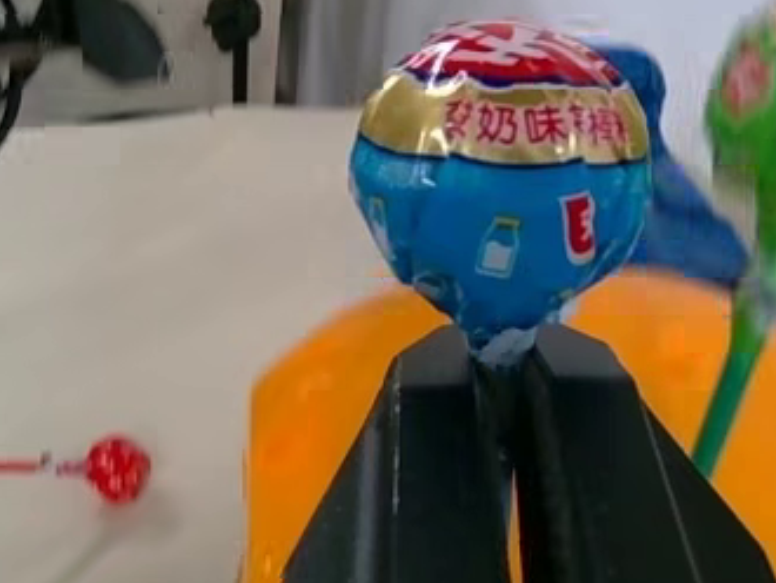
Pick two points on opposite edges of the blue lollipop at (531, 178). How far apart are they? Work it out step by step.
Real size ≈ 3.1 cm
Edges: (428, 37), (604, 279)
Apparent size = √((604 − 428)² + (279 − 37)²) = 299 px
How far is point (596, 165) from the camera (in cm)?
8.6
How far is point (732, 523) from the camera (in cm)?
7.0
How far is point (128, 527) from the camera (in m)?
0.343
